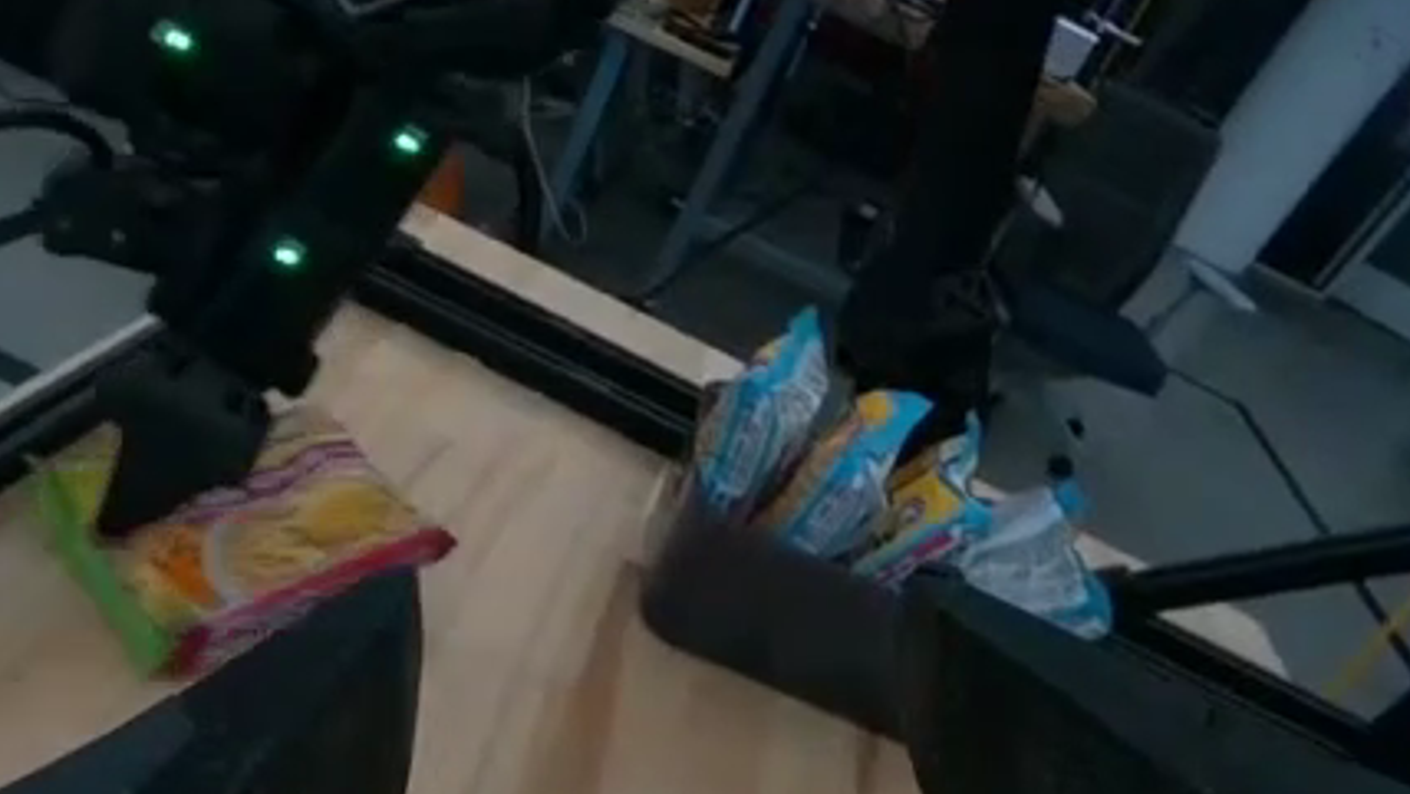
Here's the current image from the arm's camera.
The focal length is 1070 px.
Query: For a two-finger grasp, how wide is the packet seen at (x=821, y=512) (millimetres)?
Result: roughly 41 millimeters
